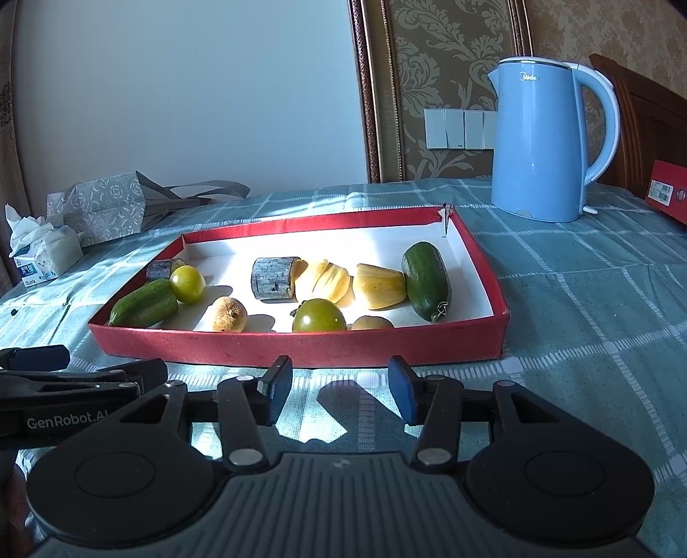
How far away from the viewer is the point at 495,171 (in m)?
0.419

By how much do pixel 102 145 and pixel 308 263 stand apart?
892 millimetres

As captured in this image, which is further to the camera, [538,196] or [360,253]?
[538,196]

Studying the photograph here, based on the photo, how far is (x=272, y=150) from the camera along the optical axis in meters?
0.680

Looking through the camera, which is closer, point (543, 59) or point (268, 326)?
point (268, 326)

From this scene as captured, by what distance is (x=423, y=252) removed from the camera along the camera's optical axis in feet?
0.780

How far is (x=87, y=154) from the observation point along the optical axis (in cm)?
70.0

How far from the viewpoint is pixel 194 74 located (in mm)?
599

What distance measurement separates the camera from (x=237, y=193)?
0.598 metres

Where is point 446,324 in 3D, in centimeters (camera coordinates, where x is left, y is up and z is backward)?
(-5.6, -2.1, -16.4)

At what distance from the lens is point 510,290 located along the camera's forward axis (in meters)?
0.241

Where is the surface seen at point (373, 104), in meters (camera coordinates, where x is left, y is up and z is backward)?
(-0.067, 0.364, -0.574)

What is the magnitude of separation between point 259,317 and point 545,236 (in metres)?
0.333

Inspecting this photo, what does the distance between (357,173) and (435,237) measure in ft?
1.373

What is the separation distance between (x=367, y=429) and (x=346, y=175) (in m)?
0.627

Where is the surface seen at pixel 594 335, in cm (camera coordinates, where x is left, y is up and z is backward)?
(-18.6, -3.7, -17.9)

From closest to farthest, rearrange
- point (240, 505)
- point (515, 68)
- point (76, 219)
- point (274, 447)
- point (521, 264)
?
point (240, 505), point (274, 447), point (521, 264), point (515, 68), point (76, 219)

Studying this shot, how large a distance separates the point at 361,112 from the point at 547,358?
582 mm

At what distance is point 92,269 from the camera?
15.75 inches

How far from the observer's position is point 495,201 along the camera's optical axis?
1.408 ft

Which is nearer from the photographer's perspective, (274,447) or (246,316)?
(274,447)

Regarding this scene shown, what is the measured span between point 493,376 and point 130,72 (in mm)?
1010

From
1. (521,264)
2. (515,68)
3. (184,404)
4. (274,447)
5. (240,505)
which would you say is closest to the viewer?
(240,505)
